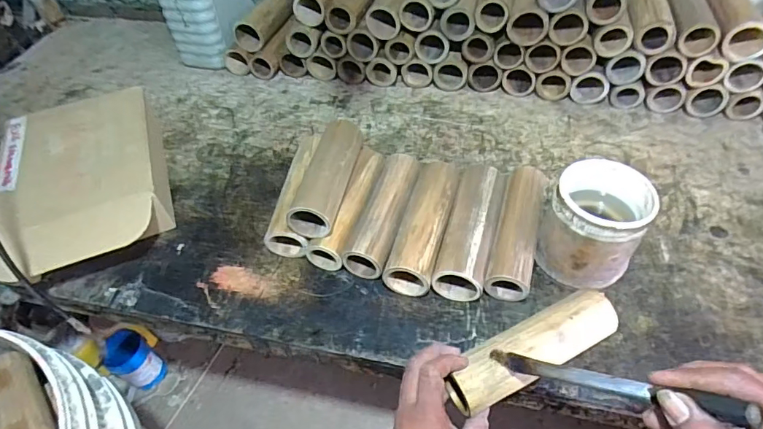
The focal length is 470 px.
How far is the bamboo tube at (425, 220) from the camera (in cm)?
58.3
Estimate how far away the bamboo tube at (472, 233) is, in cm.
57.2
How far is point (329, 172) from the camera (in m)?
0.573
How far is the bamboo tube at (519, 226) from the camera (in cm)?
57.5
